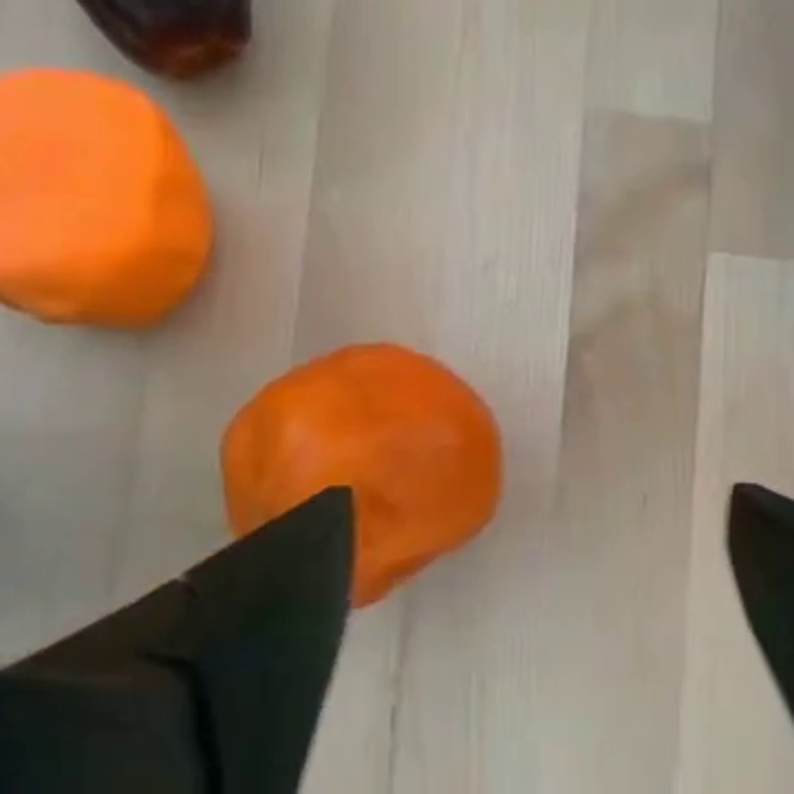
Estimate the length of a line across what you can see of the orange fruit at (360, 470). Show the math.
True size ≈ 6.1 cm
Edge pixels: (293, 369), (424, 565)
Size in the image = √((424 - 293)² + (565 - 369)²) = 236 px
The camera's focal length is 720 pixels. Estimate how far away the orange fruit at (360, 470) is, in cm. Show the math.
Distance from the camera = focal length · true size / size in the image = 720 · 6.1 / 236 = 18.6 cm
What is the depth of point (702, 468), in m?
0.247
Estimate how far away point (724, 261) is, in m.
0.255
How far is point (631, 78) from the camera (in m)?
0.259
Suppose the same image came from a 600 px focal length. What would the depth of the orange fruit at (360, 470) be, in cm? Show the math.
Distance from the camera = focal length · true size / size in the image = 600 · 6.1 / 236 = 15.5 cm
